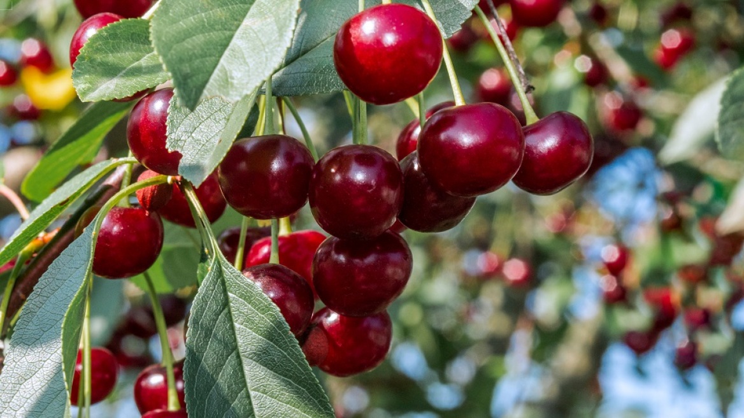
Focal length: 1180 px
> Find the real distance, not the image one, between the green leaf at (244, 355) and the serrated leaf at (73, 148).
Around 11.3 centimeters
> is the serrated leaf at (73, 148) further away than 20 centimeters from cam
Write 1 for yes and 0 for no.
1
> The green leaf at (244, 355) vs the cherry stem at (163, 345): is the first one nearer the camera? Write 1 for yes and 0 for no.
1
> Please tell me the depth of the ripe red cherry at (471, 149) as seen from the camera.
Around 22.5 centimeters
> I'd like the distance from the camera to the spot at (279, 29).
Around 20.3 centimeters
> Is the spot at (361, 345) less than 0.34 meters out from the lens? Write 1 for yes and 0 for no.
1
